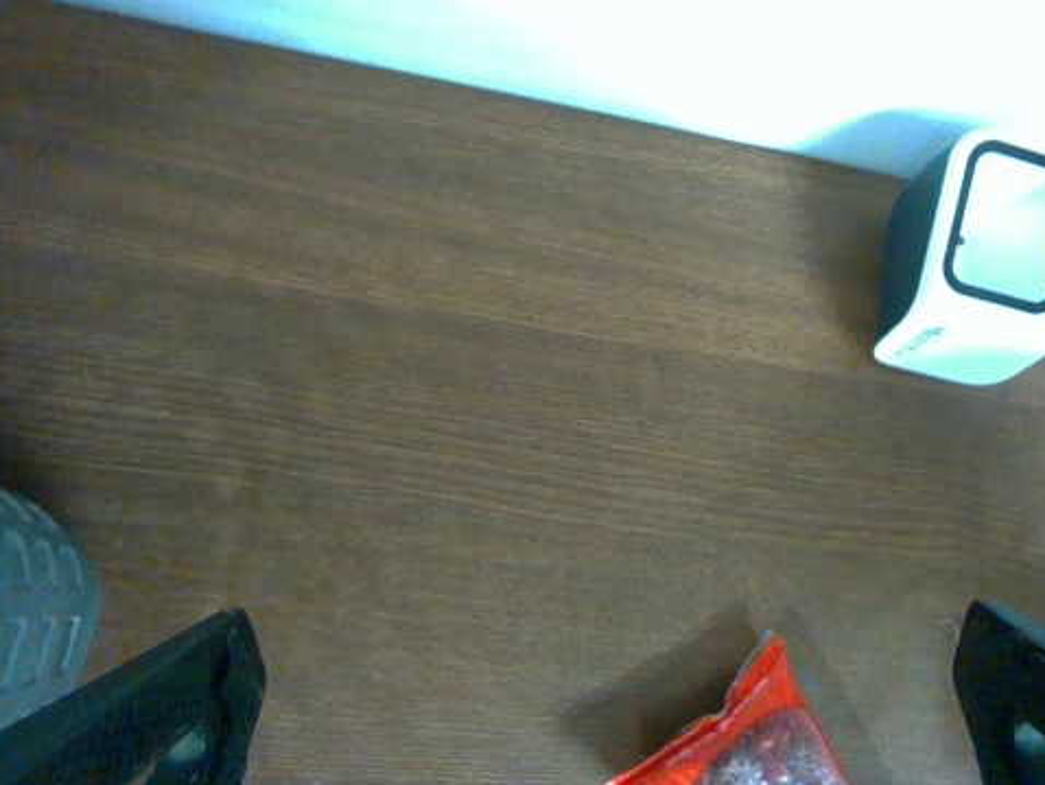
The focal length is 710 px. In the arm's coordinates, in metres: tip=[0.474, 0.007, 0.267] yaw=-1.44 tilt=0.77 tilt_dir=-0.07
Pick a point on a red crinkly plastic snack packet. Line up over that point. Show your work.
Red crinkly plastic snack packet: pixel (750, 746)
Where the gripper would land: (506, 622)
Error right in the image ~ 0.114 m
Error up in the image ~ -0.055 m
Image right, in the arm's axes = (cos(yaw), sin(yaw)) = (cos(-1.44), sin(-1.44)) = (0.130, -0.991)
Image up, in the arm's axes = (-sin(yaw), cos(yaw)) = (0.991, 0.130)
Move = error right * image right + error up * image up = 0.114 * (0.130, -0.991) + (-0.055) * (0.991, 0.130) = (-0.040, -0.120) m
Goal = tip + move = (0.474, 0.007) + (-0.040, -0.120) = (0.434, -0.113) m
Distance to move = sqrt((-0.040)**2 + (-0.120)**2) = 0.126 m
Lined up already (within 0.02 m)? 0.126 >= 0.02, so no
